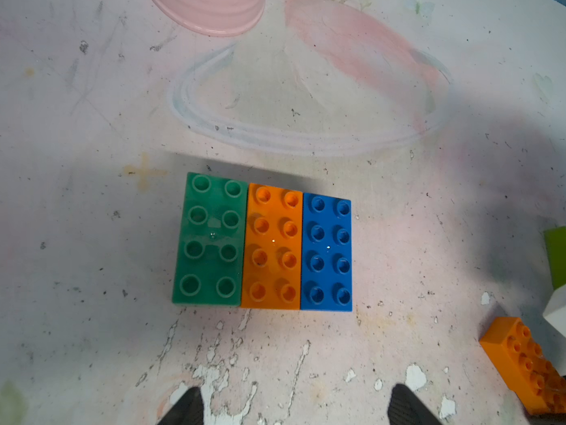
If the picture were mirrored horizontally, on which side of the blue brick at (325,291) would the green brick at (209,262) show up, right or left? Format: JSON
Answer:
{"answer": "right"}
If a robot mixed up left and right and fetched what it thought was the left one of the green brick at (209,262) and the blue brick at (325,291) in this image, which would it bring, the blue brick at (325,291) or the green brick at (209,262)? Format: JSON
Answer:
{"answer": "the blue brick"}
Treated as a south-up map, would the blue brick at (325,291) lie to the south of the orange brick at (274,208)? Format: JSON
Answer:
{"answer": "no"}
